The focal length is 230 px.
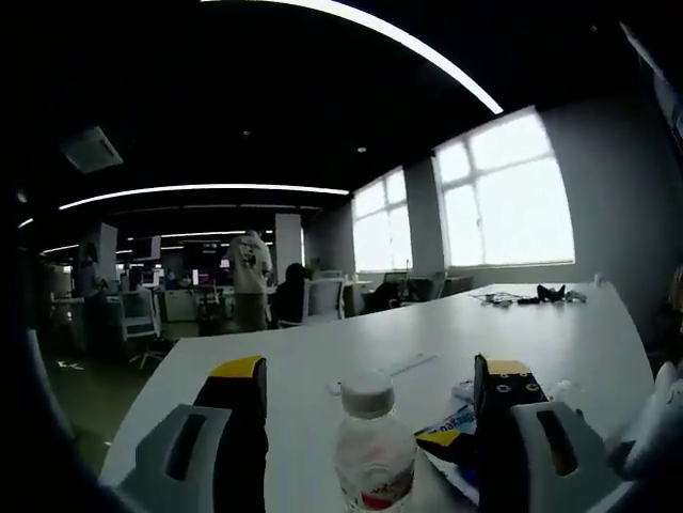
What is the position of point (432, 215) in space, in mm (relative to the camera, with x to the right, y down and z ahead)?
(969, -682, 3025)

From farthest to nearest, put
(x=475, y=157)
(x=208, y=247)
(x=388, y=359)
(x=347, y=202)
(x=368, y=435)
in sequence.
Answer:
1. (x=347, y=202)
2. (x=208, y=247)
3. (x=475, y=157)
4. (x=388, y=359)
5. (x=368, y=435)

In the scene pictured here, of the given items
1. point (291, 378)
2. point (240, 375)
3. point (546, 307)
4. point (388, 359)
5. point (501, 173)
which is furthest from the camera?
point (501, 173)

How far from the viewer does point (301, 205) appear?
5296 millimetres

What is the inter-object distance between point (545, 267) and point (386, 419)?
8.074ft

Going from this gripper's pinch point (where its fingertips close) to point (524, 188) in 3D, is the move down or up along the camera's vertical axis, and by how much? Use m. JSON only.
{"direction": "up", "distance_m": 0.872}

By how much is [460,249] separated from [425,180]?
1.16 m

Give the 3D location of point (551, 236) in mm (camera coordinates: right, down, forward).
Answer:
(1917, -279, 1713)

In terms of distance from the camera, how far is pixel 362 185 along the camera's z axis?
4496 millimetres

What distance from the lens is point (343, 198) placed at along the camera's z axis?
5117mm

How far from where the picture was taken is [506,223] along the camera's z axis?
217.2 cm

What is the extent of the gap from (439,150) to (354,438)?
3477mm

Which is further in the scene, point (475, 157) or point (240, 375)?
point (475, 157)

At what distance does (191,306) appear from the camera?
10.536ft

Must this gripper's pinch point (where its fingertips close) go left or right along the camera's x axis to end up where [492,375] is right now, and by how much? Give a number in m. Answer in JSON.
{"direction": "right", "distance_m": 0.060}

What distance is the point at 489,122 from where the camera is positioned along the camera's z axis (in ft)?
6.78

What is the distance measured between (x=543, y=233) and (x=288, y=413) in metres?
2.55

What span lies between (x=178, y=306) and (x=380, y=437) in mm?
4570

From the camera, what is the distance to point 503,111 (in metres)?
1.67

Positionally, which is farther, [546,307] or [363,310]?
[363,310]

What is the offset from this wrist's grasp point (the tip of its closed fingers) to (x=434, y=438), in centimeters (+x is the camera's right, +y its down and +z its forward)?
(6.3, 9.8, 1.9)

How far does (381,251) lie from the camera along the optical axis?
4.11 meters

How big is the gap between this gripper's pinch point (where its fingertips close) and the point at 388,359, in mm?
473

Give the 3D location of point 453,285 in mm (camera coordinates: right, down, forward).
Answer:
(963, 234, 2302)

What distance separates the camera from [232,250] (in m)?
2.34

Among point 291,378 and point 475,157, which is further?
point 475,157

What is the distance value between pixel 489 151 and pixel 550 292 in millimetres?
2098
